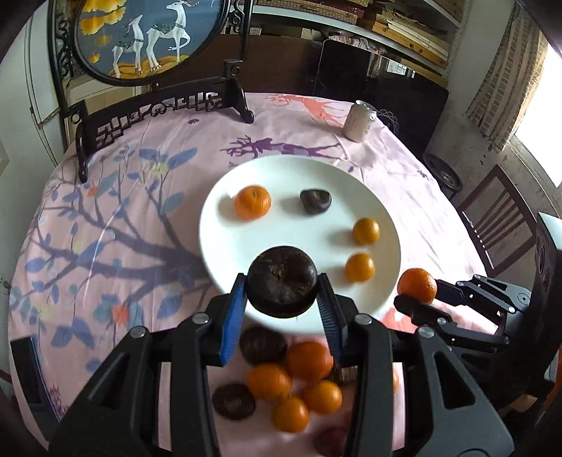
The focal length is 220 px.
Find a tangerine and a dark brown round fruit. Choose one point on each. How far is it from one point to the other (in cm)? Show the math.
Tangerine: pixel (252, 202), depth ≈ 25.0 cm
Dark brown round fruit: pixel (282, 281), depth ≈ 11.1 cm
Gap in the image plane ≈ 6.4 cm
Depth gap = 25.0 - 11.1 = 13.9 cm
Distance = sqrt(gap in the image plane^2 + depth gap^2) = sqrt(6.4^2 + 13.9^2) = 15.3 cm
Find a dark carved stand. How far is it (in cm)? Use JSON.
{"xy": [158, 105], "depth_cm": 34.8}
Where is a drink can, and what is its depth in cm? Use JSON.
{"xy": [359, 120], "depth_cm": 42.0}
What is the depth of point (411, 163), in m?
0.44
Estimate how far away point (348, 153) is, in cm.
41.9
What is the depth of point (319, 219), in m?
0.29
